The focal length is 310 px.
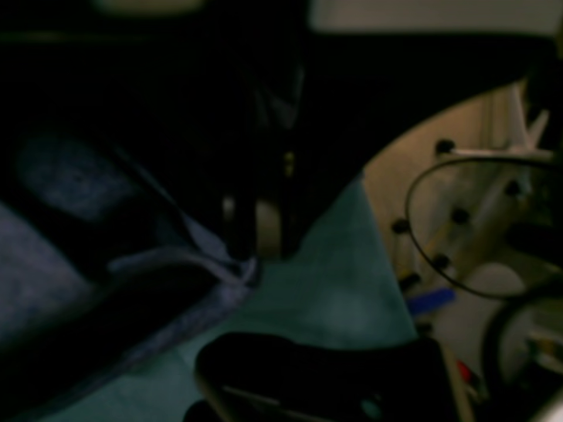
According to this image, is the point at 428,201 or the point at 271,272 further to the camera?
the point at 428,201

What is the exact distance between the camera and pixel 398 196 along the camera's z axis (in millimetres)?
1576

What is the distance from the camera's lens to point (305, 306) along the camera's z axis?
0.26 metres

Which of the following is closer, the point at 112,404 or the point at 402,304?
the point at 112,404

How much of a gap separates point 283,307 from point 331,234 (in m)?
0.07

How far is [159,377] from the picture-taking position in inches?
7.95

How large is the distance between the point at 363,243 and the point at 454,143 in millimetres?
1676

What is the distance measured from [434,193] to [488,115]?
1.725ft

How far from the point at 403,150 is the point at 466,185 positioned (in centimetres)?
52.6

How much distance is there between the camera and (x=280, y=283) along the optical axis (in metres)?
0.24

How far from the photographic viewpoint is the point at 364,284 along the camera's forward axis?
0.942 ft

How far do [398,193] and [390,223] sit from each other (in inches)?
5.92

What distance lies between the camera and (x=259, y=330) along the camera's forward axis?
0.24 meters

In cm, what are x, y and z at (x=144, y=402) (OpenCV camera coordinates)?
(-9.0, 12.6, 20.1)

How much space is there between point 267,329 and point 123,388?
10.4cm

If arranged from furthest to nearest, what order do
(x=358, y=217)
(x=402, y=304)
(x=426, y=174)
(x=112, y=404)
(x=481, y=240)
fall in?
(x=481, y=240) > (x=426, y=174) > (x=402, y=304) > (x=358, y=217) > (x=112, y=404)

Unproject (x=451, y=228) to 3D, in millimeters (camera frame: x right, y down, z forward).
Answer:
(931, 99, 1844)

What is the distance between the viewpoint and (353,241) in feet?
0.86

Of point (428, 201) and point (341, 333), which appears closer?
point (341, 333)

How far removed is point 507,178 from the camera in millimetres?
1981

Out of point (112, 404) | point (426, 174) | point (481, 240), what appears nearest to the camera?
point (112, 404)

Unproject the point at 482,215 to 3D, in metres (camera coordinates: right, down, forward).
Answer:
(1.159, 0.026, 1.959)

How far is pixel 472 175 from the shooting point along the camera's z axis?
1.82 metres
